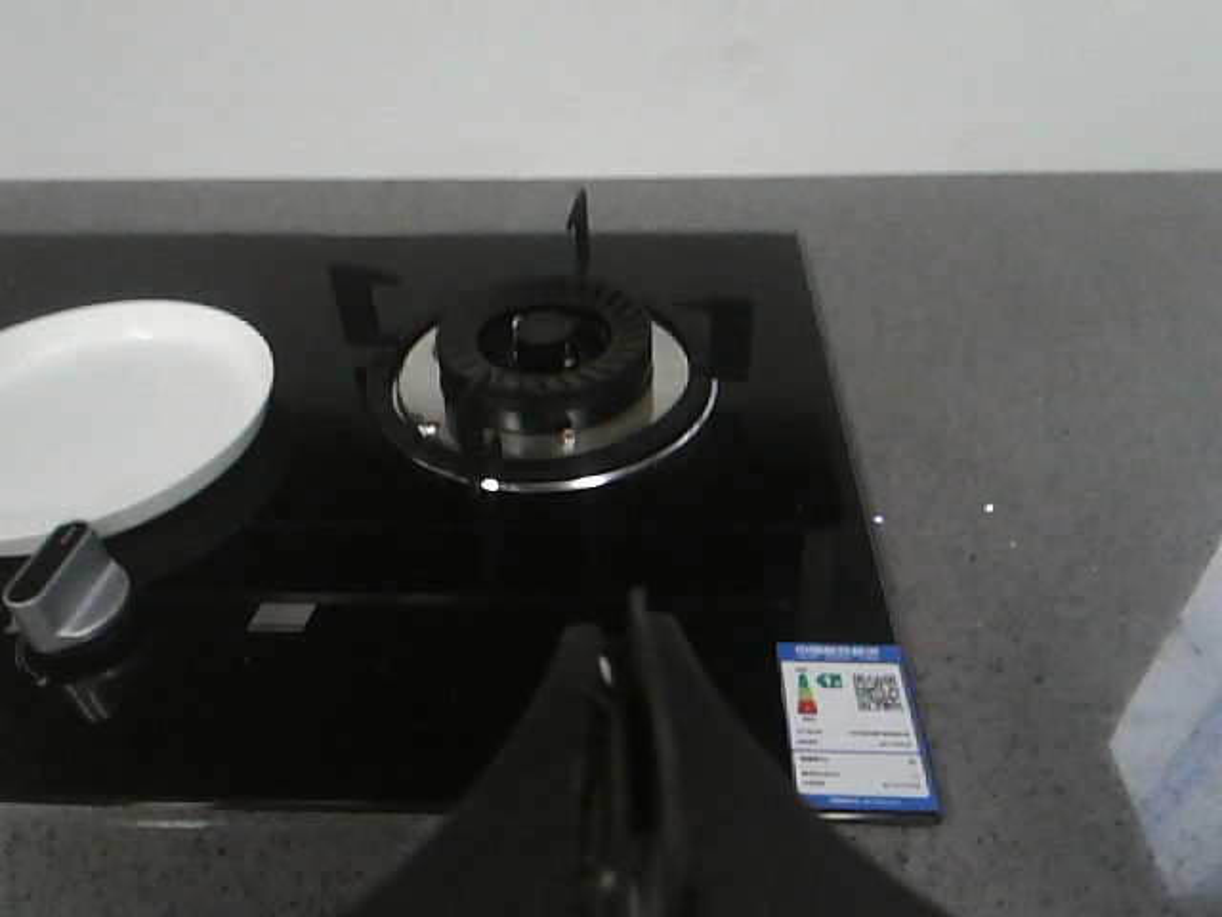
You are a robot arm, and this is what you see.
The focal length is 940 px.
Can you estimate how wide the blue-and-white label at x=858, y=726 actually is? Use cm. Close to 4.7 centimeters.
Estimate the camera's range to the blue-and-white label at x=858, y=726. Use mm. Estimated at 330 millimeters.
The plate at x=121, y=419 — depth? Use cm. About 46.7 centimeters from the camera.
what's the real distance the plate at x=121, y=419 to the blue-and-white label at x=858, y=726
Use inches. About 14.6 inches apart.
